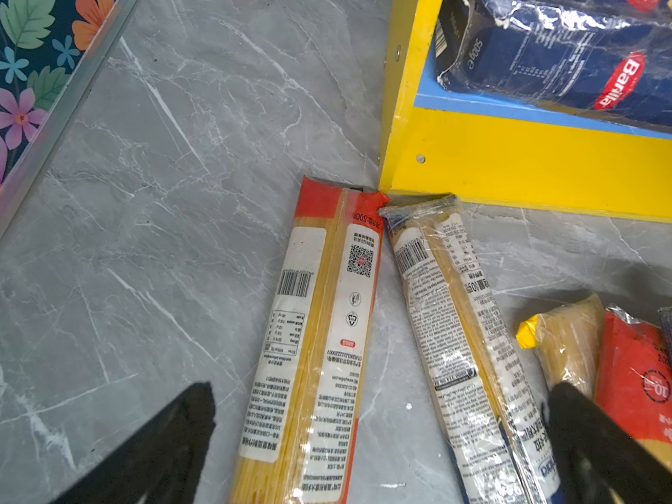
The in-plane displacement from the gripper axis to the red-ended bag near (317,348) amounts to 1.9 inches to the left and 4.8 inches down.
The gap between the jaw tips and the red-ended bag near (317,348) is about 7.3 inches.
